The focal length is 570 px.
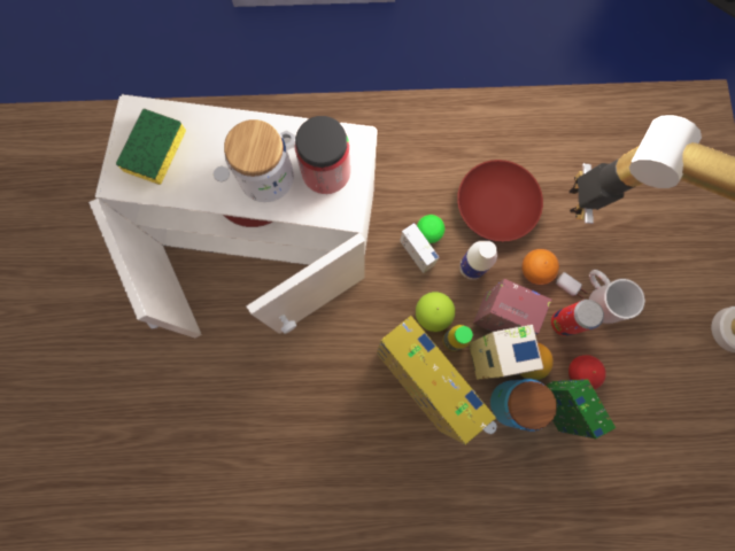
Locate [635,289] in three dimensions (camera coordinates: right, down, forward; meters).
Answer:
(0.509, 0.027, 1.077)

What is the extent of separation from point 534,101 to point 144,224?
0.837 meters

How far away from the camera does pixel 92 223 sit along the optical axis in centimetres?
116.4

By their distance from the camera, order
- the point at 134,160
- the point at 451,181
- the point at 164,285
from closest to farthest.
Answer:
1. the point at 134,160
2. the point at 164,285
3. the point at 451,181

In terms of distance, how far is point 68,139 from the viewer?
120.0 cm

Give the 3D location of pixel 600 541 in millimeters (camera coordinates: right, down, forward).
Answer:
(429, 491, 1048)

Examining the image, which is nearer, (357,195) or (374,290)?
(357,195)

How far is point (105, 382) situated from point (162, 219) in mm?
350

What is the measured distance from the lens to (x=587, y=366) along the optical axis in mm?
1053

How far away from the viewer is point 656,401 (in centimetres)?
110.0

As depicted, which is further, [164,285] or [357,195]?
[164,285]

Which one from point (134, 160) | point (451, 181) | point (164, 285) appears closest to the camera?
point (134, 160)

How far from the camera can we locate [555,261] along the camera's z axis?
1.093 meters

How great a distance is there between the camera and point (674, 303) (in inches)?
44.83

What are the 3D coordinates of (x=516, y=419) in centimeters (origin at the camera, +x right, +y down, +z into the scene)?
(25.0, 24.2, 95.5)

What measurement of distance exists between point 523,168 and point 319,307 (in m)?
0.494

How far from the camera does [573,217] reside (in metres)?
1.173

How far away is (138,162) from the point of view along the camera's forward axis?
0.847 meters

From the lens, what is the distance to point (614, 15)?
2.103m

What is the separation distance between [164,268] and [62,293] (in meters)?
0.235

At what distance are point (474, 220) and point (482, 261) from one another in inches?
6.15

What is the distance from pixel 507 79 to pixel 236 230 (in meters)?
1.419
